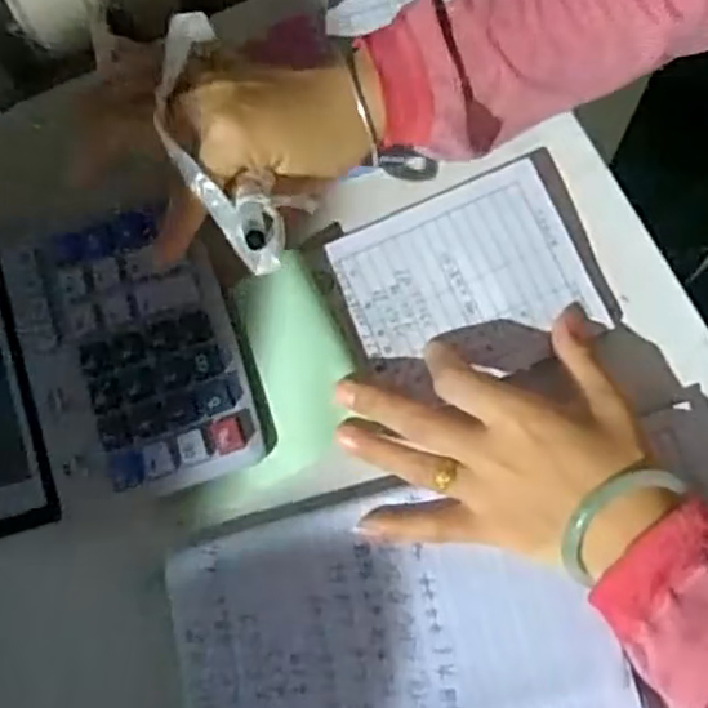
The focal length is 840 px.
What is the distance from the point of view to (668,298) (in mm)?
460

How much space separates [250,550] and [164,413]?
0.082 m

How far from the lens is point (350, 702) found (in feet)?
1.282

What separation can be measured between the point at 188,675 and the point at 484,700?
141 mm

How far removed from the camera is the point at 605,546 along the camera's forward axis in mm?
382

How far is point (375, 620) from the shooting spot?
15.98 inches

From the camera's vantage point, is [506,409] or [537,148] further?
[537,148]

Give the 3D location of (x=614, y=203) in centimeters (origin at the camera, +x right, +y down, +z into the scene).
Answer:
(14.8, -8.6, 47.4)

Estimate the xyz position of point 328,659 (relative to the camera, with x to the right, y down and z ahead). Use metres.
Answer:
(-0.012, 0.147, 0.401)

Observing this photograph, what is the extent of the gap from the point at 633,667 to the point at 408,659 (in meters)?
0.107

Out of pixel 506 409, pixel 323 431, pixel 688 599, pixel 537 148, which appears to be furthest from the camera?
pixel 537 148

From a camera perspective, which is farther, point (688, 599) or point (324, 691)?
point (324, 691)

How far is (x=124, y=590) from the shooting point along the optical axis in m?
0.437

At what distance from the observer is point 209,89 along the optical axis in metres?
0.399

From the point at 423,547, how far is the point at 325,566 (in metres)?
0.050

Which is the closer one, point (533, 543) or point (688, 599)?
point (688, 599)

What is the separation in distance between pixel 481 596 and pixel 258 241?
202mm

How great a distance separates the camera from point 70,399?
0.431 meters

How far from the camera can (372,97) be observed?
0.401m

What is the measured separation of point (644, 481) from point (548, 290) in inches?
4.61

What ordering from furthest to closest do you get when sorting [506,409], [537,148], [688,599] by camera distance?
[537,148], [506,409], [688,599]

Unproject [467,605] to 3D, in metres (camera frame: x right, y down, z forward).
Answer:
(0.056, 0.123, 0.407)

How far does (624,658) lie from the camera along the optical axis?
1.296ft
